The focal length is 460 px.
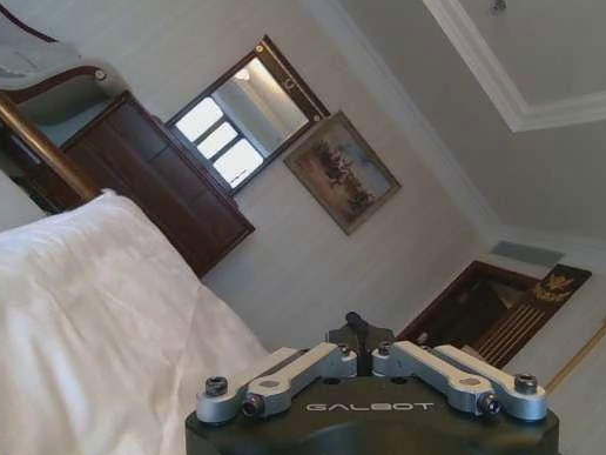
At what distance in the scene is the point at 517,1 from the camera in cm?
229.6

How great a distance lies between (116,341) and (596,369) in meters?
2.528

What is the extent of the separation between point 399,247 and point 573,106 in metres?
1.765

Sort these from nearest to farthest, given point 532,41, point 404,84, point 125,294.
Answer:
point 125,294, point 532,41, point 404,84

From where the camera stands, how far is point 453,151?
12.219ft

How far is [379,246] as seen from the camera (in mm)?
3825

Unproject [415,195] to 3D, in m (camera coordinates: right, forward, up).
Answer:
(0.945, 3.845, 0.264)

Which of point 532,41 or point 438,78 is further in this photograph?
point 438,78

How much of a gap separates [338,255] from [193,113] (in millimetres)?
1550

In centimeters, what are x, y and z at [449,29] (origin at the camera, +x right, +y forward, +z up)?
(86.8, 269.5, 116.9)

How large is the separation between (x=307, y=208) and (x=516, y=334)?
1.756 meters

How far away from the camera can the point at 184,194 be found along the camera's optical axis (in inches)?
118.39

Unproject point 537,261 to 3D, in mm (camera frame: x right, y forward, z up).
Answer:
(1757, 3360, -256)

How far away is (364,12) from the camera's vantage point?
3267 mm

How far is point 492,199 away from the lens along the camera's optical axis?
12.475 ft

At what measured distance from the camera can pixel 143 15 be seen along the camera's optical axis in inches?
129.30

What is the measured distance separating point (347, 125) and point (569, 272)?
1.929 meters

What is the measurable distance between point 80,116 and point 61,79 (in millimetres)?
664

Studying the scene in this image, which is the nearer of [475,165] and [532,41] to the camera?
[532,41]

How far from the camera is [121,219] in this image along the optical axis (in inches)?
50.10

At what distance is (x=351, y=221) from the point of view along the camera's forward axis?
12.289 feet

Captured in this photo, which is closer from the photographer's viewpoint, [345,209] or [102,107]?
[102,107]

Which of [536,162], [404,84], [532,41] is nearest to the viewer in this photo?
[532,41]
